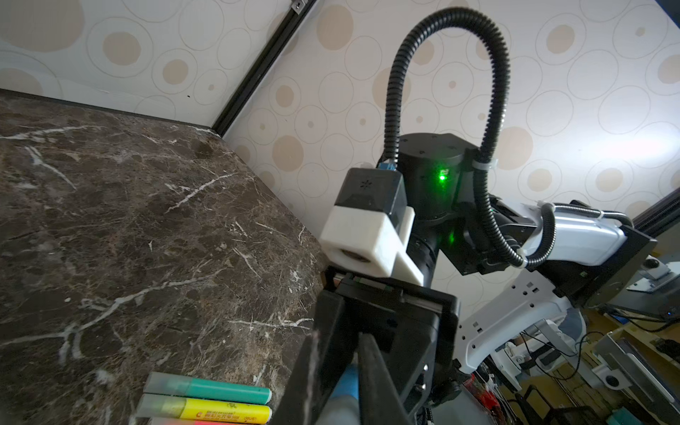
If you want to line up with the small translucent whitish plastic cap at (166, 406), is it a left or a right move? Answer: Left!
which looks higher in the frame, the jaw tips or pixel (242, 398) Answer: The jaw tips are higher in the frame.
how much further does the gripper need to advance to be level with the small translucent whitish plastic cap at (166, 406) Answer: The small translucent whitish plastic cap at (166, 406): 2.2 in.
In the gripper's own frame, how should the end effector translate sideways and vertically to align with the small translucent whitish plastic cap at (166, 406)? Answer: The in-plane displacement from the gripper axis to the small translucent whitish plastic cap at (166, 406) amounts to 6.0 in left and 6.1 in down.
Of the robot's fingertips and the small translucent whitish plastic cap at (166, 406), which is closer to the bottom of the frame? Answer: The small translucent whitish plastic cap at (166, 406) is closer to the bottom edge than the robot's fingertips.
